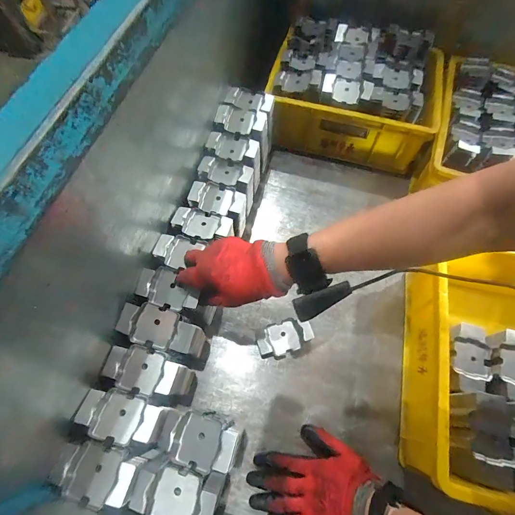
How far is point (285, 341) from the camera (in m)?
0.509
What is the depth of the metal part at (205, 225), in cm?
49.3
